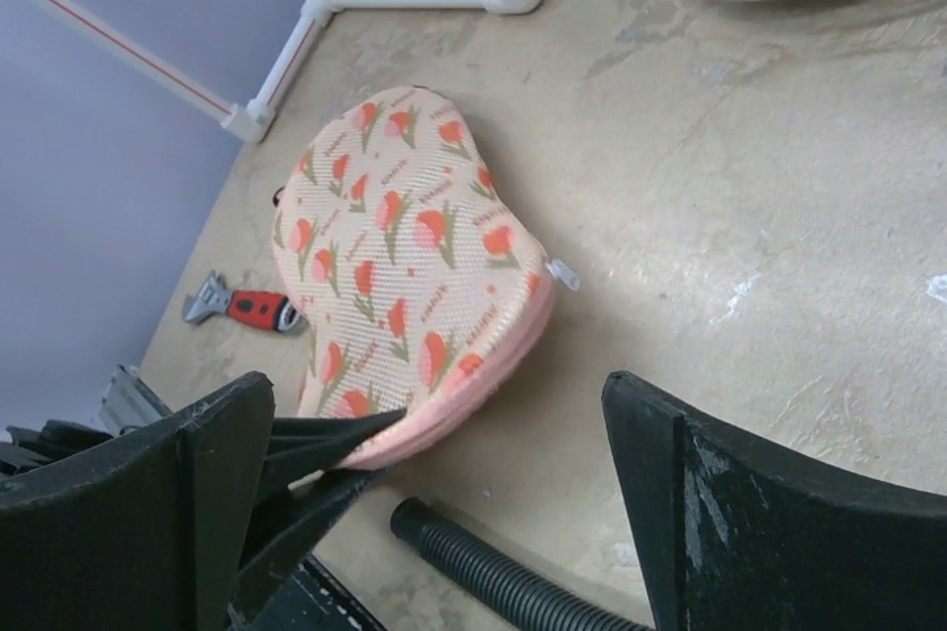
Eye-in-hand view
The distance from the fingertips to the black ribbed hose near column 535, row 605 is fifteen centimetres.
